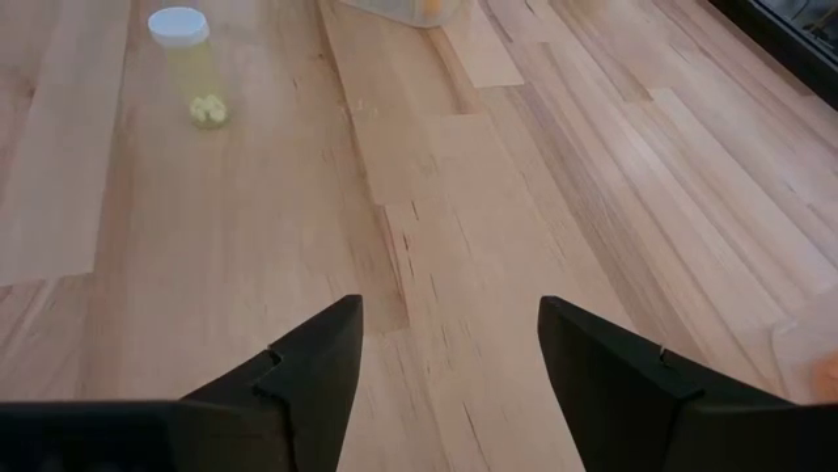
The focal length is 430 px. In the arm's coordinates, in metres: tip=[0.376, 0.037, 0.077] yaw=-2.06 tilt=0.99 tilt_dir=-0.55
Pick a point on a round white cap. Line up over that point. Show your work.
Round white cap: pixel (178, 26)
Where the gripper would land: (420, 406)
Gap right in the image: about -0.128 m
Gap up in the image: about 0.160 m
Image right, in the arm's axes = (cos(yaw), sin(yaw)) = (cos(-2.06), sin(-2.06)) = (-0.470, -0.883)
Image up, in the arm's axes = (-sin(yaw), cos(yaw)) = (0.883, -0.470)
Move = gap right * image right + gap up * image up = -0.128 * (-0.470, -0.883) + 0.160 * (0.883, -0.470) = (0.201, 0.038) m
Target = tip + move = (0.376, 0.037) + (0.201, 0.038) = (0.577, 0.075) m
Distance to move = sqrt(0.201^2 + 0.038^2) = 0.205 m
Lined up already (within 0.02 m)? 0.205 >= 0.02, so no
